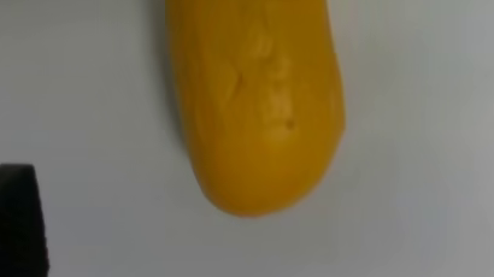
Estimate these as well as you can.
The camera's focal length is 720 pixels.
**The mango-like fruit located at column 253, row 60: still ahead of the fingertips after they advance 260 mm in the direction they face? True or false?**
False.

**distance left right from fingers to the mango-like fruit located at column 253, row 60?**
2.4 cm to the left.

